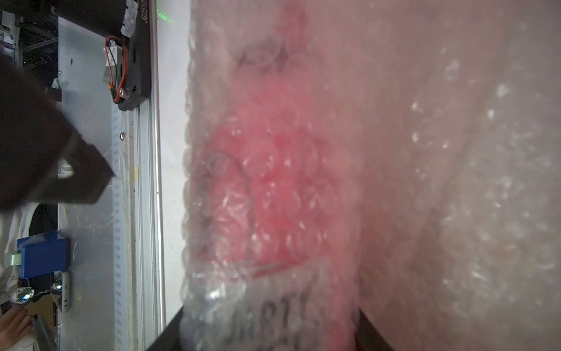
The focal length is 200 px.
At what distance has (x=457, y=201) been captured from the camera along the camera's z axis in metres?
0.07

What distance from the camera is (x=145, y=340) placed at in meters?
0.21

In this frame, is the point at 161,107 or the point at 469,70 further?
the point at 161,107

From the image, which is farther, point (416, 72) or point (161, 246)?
point (161, 246)

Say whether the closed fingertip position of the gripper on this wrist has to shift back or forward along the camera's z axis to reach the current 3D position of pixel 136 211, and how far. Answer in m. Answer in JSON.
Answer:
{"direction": "forward", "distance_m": 0.136}

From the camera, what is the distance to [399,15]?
8.2cm

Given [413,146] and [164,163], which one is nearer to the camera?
[413,146]

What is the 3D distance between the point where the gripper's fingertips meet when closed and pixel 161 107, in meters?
0.20

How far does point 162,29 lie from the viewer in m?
0.21

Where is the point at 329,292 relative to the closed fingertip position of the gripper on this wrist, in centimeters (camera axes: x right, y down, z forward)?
(1.7, -1.7, -3.4)

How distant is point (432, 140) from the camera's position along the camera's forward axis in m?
0.07

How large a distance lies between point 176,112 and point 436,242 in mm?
207

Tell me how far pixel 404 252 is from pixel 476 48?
0.07 metres

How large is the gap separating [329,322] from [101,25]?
1.064 feet

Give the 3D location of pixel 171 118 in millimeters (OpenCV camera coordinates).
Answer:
(-99, -52, 193)

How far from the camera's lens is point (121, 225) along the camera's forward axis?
0.26 m

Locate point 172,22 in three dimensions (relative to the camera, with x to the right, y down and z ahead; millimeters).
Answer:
(-99, -141, 195)

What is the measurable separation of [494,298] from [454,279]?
0.034 ft

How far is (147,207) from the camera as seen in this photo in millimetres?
217

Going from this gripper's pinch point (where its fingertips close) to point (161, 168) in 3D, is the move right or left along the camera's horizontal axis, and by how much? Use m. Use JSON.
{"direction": "left", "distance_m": 0.115}

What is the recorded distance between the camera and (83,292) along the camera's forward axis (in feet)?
1.14

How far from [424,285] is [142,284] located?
10.30 inches

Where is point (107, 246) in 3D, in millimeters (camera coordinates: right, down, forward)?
(-237, 95, 283)

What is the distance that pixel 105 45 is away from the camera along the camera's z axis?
235 millimetres

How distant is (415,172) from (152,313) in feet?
0.86
